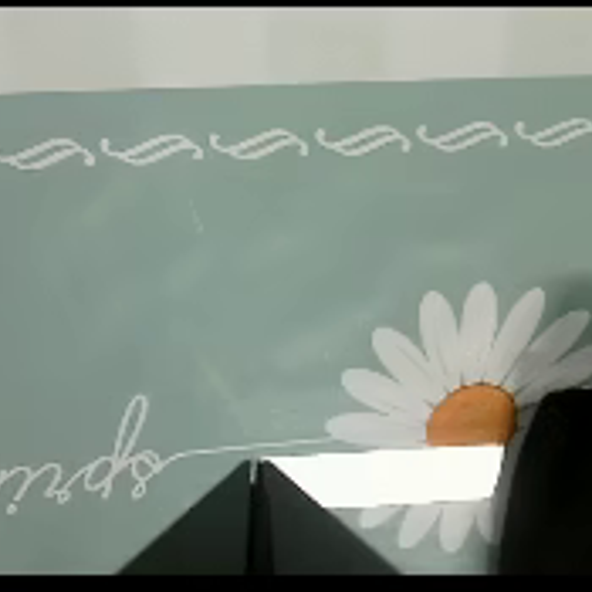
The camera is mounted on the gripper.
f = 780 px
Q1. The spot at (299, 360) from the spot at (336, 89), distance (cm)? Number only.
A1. 10.4

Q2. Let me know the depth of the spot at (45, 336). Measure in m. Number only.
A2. 0.284

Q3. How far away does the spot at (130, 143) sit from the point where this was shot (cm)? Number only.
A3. 26.8

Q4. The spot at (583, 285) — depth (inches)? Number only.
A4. 12.8

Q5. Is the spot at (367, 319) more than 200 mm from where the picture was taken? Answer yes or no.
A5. yes

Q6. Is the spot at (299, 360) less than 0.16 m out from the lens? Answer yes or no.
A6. no

